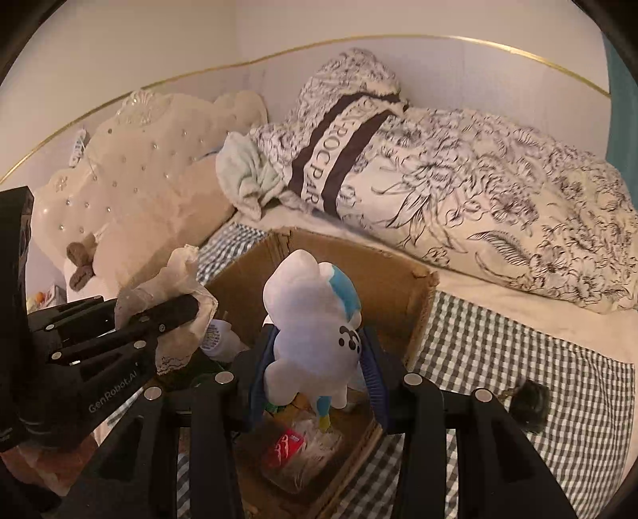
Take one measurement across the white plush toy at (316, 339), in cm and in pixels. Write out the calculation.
Actual size ≈ 3.6 cm
Edges: (275, 339), (360, 339)
Size in pixels = 360 − 275 = 85 px
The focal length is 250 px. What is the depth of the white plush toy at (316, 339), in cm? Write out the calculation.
Distance = focal length × actual size / size in pixels = 250 × 3.6 / 85 = 10.6 cm
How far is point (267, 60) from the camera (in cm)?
112.1
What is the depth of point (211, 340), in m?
0.249
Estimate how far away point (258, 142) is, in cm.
59.4
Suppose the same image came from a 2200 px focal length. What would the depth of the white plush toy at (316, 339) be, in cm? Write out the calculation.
Distance = focal length × actual size / size in pixels = 2200 × 3.6 / 85 = 93.2 cm
